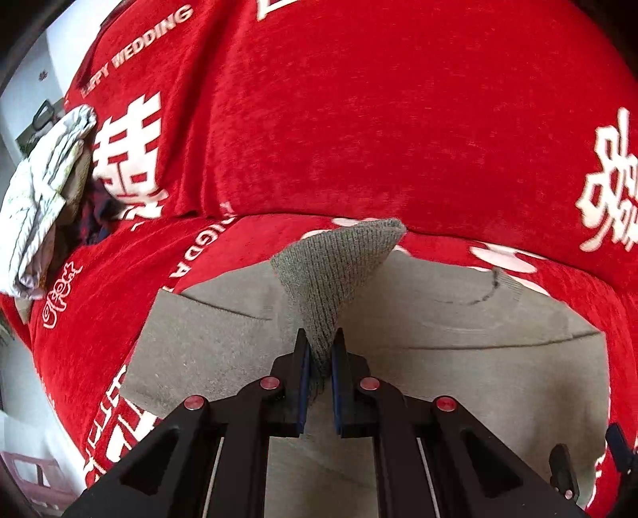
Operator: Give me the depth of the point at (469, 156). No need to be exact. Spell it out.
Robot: nineteen centimetres
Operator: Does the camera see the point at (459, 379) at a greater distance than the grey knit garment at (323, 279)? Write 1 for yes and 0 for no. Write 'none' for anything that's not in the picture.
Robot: 1
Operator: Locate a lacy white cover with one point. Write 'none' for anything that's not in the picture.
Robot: none
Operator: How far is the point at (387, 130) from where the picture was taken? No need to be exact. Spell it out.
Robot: twenty centimetres
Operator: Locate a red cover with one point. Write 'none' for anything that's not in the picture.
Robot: (359, 119)
